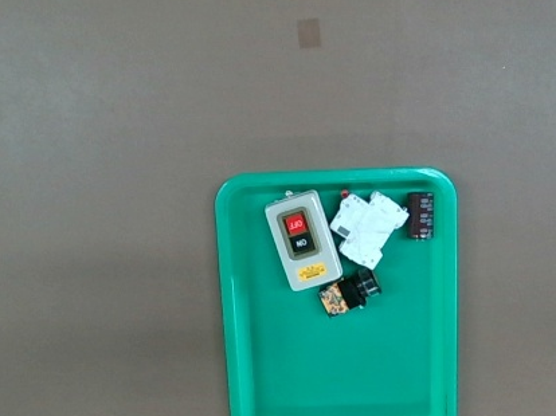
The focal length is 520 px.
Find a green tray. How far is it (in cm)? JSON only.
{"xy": [363, 380], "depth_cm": 62.9}
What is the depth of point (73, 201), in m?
0.60
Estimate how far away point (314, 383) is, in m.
0.63
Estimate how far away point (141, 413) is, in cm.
64.6
